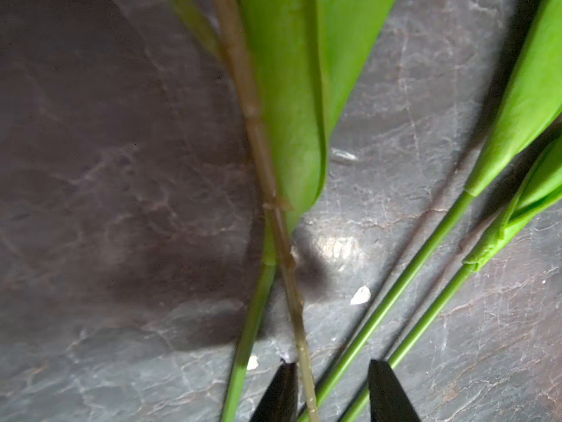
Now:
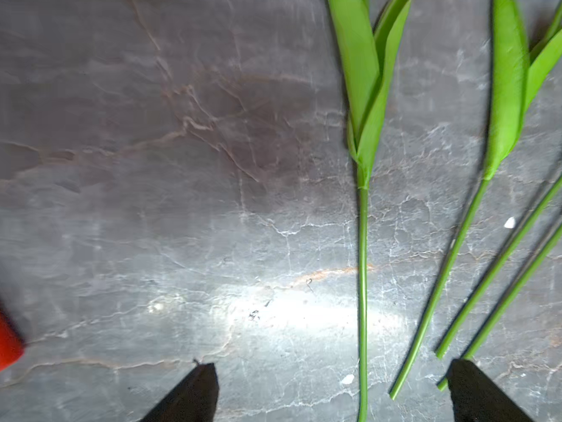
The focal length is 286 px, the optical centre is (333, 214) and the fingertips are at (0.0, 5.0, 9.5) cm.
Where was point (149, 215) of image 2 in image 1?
out of view
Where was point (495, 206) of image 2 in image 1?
[322, 283]
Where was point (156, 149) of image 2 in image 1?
out of view
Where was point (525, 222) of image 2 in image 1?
[393, 285]
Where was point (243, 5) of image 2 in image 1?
out of view
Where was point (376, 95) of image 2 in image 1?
out of view
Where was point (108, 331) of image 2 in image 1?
out of view
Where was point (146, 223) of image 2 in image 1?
out of view
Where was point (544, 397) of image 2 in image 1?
out of view
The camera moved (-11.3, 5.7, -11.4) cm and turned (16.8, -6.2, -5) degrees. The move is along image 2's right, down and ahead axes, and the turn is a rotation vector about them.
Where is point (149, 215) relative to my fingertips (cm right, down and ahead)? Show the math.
Same point in image 1: out of view, so can't triangulate
Estimated depth ≈ 15.1 cm
Right of the camera = (x - centre x) · depth / focal length = (149 - 333) · 15.1 / 286 = -9.7 cm
Down from the camera = (y - centre y) · depth / focal length = (215 - 214) · 15.1 / 286 = 0.1 cm
From the fingertips = (right, down, depth) - fingertips = (-9.7, 0.1, 15.1) - (0.0, 5.0, 9.5) = (-9.7, -4.9, 5.6) cm
Would the fingertips close on that exact spot? no
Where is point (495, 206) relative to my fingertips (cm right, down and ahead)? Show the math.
Same point in image 1: (322, 283)
Lens distortion: small
Without the rotation = (322, 283) rotated by (-16.8, 6.2, 5) degrees = (343, 382)
Disparity in y = 382 - 206 = 176 px
Pixels from centre = 382 - 214 = 168 px
Depth = (focal length · move down - pixels from centre · move ahead) / disparity = (286 · 5.7 - 168 · (-11.4)) / 176 = (1630.2 - (-1915.2)) / 176 = 3545.4 / 176 = 20.1 cm
Right of the camera = (x - centre x) · depth / focal length = (495 - 333) · 20.1 / 286 = 11.4 cm
Down from the camera = (y - centre y) · depth / focal length = (206 - 214) · 20.1 / 286 = -0.6 cm
From the fingertips = (right, down, depth) - fingertips = (11.4, -0.6, 20.1) - (0.0, 5.0, 9.5) = (11.4, -5.6, 10.6) cm
Would the fingertips close on that exact spot? no
